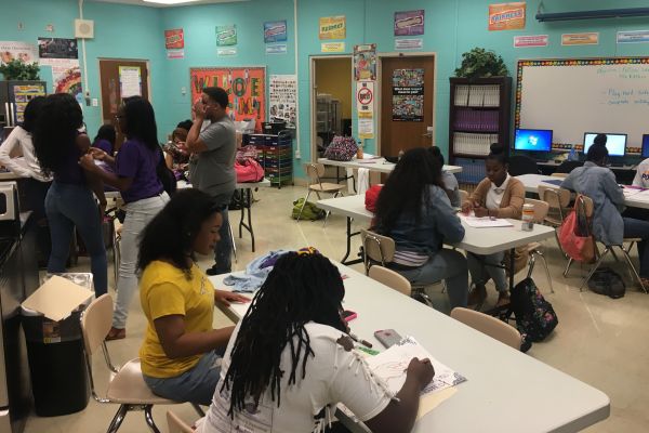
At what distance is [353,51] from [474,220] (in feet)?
18.5

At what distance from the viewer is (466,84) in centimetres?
773

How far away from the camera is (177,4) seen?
10.6 meters

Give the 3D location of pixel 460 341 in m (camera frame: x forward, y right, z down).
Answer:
(2.16, 0.49, 0.45)

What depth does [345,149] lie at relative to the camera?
7332mm

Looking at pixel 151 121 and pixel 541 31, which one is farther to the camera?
pixel 541 31

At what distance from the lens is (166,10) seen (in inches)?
426

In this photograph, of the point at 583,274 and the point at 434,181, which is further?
the point at 583,274

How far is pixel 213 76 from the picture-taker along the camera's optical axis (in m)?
10.5

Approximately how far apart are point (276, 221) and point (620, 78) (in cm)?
430

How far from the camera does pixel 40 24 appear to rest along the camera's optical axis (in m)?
9.40

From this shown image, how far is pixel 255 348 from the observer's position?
1462 millimetres

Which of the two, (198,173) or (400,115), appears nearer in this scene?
(198,173)

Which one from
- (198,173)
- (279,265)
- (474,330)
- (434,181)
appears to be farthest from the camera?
(198,173)

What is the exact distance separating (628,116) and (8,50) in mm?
8727

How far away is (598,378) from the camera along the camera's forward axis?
132 inches

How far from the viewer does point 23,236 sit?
3449 millimetres

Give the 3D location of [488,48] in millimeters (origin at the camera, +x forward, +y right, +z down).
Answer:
(7691, 2113, -2169)

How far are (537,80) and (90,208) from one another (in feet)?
18.9

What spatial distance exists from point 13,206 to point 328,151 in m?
4.80

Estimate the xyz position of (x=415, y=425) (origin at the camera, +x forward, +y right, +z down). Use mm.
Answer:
(1642, 252, 576)

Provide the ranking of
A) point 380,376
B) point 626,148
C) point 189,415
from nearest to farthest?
point 380,376 < point 189,415 < point 626,148

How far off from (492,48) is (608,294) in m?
4.11
